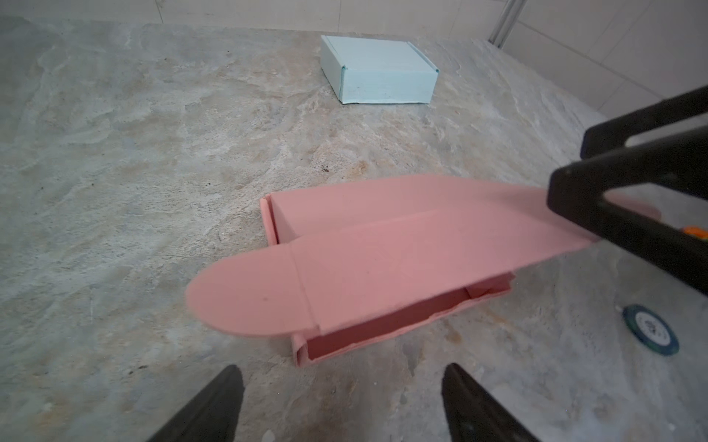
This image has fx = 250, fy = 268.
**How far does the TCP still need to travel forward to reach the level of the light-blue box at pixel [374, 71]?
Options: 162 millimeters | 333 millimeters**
333 millimeters

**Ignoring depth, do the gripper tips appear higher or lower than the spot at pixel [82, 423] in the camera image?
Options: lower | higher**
higher

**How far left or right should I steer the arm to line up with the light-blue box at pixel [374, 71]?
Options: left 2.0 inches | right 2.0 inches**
right 2.0 inches

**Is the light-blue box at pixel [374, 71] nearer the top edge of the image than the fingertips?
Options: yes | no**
yes

